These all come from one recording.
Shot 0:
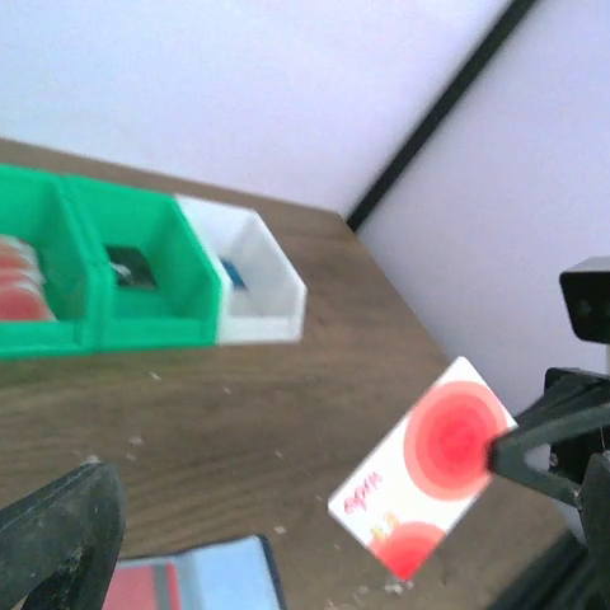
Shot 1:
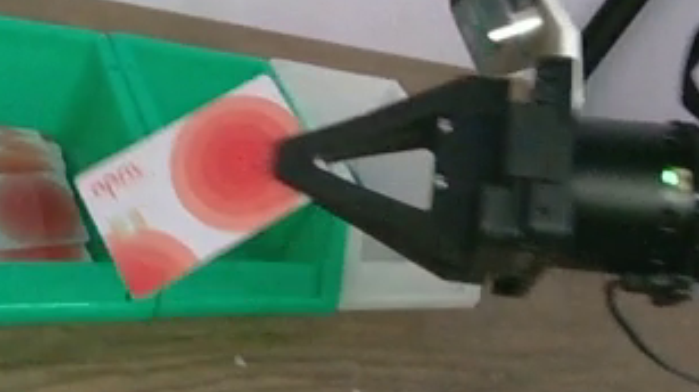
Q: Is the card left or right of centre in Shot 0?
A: right
